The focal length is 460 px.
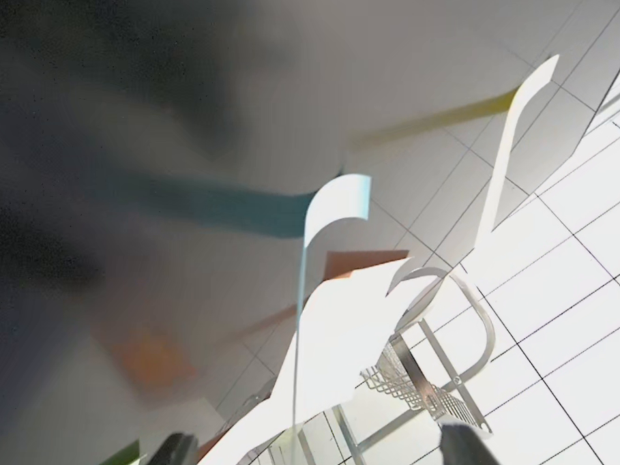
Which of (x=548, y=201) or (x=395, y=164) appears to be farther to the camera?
(x=548, y=201)

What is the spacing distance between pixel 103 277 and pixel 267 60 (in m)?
0.044

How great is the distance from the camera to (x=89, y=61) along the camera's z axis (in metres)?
0.046

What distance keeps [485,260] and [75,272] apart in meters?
0.801

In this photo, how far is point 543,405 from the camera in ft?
2.323

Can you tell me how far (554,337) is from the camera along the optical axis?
0.724 meters

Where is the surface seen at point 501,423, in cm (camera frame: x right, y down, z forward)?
(28.3, 26.2, 72.5)

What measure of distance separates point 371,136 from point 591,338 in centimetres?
73.6

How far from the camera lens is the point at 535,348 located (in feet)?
2.402

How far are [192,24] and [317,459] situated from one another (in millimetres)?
794

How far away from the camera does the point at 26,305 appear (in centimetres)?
7.0

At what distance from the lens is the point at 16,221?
5.7cm

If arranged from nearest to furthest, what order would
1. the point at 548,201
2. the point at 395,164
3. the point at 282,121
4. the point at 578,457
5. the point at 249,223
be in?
1. the point at 282,121
2. the point at 249,223
3. the point at 395,164
4. the point at 578,457
5. the point at 548,201

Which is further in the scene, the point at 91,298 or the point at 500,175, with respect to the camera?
the point at 500,175

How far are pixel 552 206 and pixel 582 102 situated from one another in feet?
1.965

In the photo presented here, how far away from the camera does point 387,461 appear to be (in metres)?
0.783

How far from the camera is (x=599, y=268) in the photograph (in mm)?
722

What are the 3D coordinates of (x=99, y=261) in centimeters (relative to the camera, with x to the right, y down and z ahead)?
(-3.4, 0.4, 7.4)

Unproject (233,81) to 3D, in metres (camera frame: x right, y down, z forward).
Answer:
(-0.011, -0.020, 0.062)

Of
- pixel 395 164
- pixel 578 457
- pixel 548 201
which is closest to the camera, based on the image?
pixel 395 164

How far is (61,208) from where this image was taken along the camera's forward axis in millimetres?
60

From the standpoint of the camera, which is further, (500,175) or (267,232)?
(500,175)

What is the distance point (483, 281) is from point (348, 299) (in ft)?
2.149
